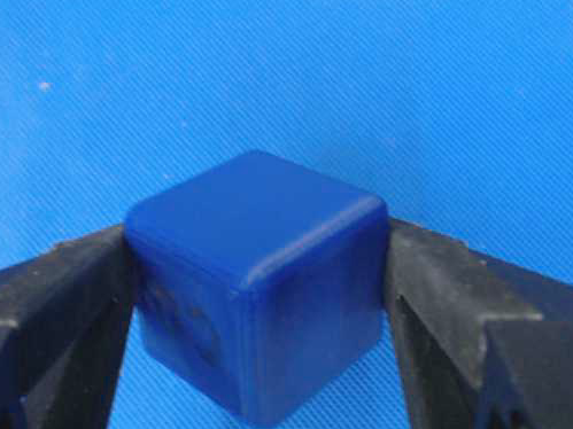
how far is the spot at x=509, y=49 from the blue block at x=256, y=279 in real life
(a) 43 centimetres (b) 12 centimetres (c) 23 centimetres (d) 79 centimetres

(b)

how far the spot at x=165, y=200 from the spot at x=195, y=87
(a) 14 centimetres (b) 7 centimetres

(b)

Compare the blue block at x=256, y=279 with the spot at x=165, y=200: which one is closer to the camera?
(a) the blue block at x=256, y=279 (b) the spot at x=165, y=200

(a)

